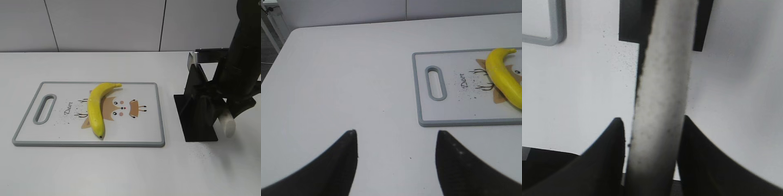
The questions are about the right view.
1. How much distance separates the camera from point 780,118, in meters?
Roughly 0.243 m from the viewpoint.
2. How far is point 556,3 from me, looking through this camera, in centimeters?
I'd estimate 18.3 cm.
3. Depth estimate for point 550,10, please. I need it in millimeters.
186 mm or so.
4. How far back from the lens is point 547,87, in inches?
Estimated at 9.2 in.
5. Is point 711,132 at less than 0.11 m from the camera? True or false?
false
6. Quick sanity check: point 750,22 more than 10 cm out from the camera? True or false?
true
